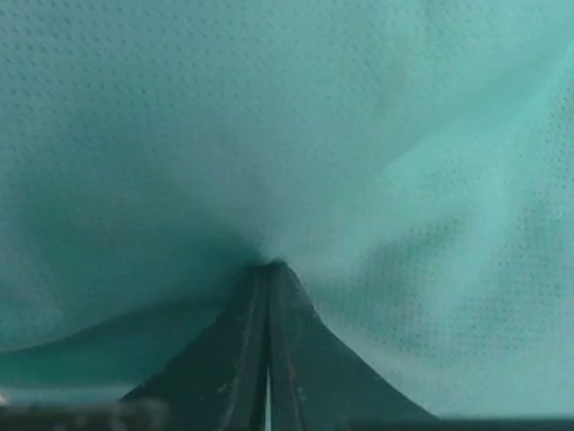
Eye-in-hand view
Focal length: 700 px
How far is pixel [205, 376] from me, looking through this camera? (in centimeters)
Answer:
I'd estimate 8.8 centimeters.
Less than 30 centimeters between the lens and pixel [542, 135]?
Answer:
Yes
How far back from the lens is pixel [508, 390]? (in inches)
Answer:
The depth is 7.1 inches.
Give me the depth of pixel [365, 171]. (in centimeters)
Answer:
The camera is 14.3 centimeters from pixel [365, 171].
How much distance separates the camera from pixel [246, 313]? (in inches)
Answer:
It's roughly 4.5 inches from the lens.
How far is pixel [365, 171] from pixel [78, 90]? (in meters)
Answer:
I'd say 0.058 meters.
